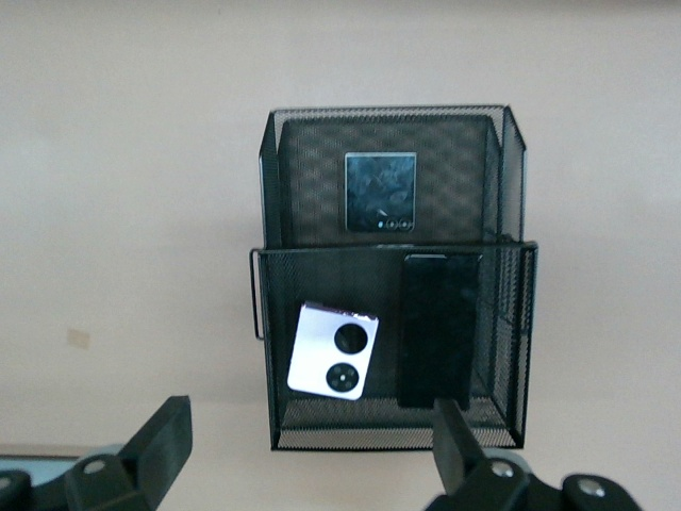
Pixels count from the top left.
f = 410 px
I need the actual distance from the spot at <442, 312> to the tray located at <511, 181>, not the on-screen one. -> Roughly 5.9 inches in a straight line.
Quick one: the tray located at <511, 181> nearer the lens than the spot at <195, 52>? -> Yep.
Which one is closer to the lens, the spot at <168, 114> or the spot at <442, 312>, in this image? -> The spot at <442, 312> is the nearer one.
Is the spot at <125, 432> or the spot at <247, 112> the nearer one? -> Should be the spot at <247, 112>.
